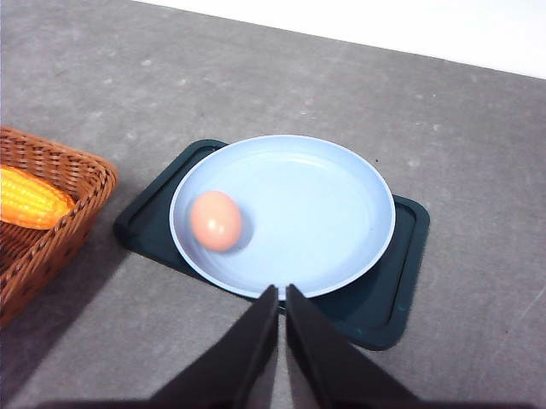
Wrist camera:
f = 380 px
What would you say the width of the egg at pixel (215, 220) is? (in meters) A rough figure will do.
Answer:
Approximately 0.04 meters
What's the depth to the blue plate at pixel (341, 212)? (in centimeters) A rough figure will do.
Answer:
Approximately 37 centimeters
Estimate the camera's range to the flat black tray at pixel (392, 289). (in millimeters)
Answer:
Approximately 322 millimeters
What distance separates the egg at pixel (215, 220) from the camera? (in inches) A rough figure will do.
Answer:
Approximately 13 inches
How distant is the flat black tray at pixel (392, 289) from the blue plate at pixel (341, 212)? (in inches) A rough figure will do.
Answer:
Approximately 3 inches
